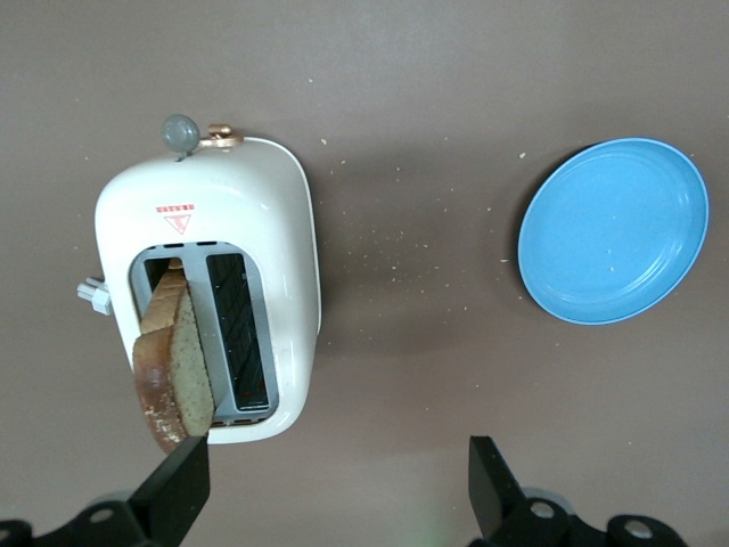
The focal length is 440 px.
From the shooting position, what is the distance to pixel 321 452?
565 millimetres

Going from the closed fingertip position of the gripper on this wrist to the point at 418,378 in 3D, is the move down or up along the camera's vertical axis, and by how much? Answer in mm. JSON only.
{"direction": "down", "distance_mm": 58}

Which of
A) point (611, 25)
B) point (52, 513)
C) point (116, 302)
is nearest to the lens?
point (116, 302)

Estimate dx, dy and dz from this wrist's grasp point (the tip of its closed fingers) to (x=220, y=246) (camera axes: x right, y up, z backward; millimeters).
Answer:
(-88, 83, -129)

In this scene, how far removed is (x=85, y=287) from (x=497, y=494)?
1.506 ft

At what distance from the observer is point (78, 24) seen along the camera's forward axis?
14.86 inches

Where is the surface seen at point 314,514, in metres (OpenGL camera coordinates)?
(-0.074, -0.325, -0.605)

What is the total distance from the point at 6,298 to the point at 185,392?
33.5 centimetres

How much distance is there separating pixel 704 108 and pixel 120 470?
30.61 inches

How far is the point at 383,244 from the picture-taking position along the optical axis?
0.465 meters

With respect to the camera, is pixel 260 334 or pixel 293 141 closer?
pixel 260 334

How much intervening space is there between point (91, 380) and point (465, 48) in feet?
1.755

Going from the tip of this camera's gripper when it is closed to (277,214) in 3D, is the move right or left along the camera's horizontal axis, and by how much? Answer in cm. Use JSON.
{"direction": "left", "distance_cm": 5.0}

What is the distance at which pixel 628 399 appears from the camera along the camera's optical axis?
0.559 meters

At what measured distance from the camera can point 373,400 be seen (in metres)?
0.539

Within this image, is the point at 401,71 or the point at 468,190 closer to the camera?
the point at 401,71

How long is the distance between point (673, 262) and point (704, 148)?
119 millimetres

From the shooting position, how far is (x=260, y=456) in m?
0.562

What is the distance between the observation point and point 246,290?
1.138ft

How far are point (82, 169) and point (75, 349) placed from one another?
20.5 centimetres

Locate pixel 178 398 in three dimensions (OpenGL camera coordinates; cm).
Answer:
(-11.3, -7.1, -26.1)

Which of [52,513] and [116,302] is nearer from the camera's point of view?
[116,302]

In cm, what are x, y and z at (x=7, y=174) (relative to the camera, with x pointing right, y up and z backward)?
(-34.5, 9.9, -41.9)

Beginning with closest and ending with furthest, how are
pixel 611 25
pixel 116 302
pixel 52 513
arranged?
pixel 116 302
pixel 611 25
pixel 52 513

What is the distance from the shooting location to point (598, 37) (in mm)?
402

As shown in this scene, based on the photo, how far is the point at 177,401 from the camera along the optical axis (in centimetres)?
25.8

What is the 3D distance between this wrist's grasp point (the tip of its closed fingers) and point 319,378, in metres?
0.366
